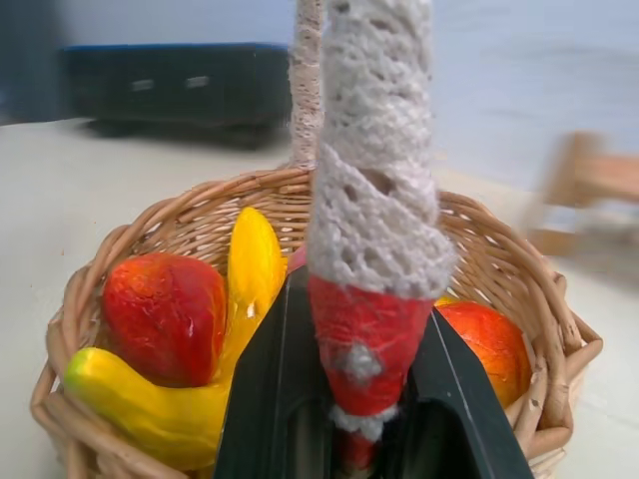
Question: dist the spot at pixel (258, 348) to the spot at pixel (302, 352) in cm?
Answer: 0.8 centimetres

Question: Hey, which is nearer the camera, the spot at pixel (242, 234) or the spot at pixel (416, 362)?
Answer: The spot at pixel (416, 362)

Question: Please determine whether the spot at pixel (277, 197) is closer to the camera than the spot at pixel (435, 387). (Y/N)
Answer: N

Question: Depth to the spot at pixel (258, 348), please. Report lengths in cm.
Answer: 6.5 centimetres

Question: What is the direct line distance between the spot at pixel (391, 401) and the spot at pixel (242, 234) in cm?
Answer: 17.9 centimetres

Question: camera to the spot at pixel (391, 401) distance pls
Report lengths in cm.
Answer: 5.9 centimetres

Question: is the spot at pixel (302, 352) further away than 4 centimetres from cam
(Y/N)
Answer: Y

